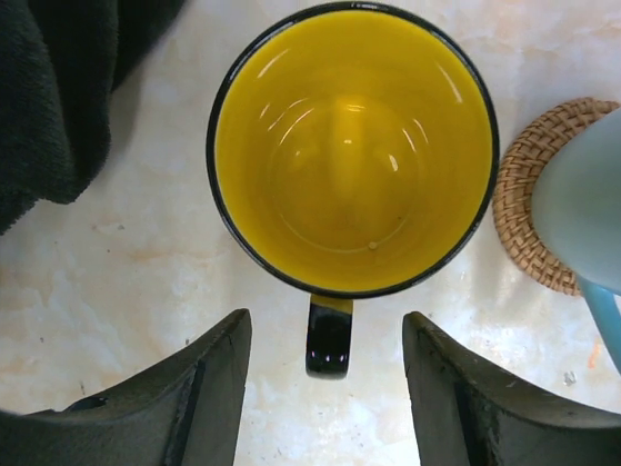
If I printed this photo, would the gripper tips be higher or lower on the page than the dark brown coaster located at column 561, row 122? lower
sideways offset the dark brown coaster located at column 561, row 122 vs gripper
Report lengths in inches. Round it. right by 5
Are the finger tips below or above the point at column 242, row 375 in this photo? above
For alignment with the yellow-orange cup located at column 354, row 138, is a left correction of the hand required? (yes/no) no
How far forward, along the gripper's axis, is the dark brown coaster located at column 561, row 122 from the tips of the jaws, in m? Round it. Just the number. 0.11
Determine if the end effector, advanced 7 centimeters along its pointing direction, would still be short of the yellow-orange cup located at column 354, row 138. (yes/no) yes
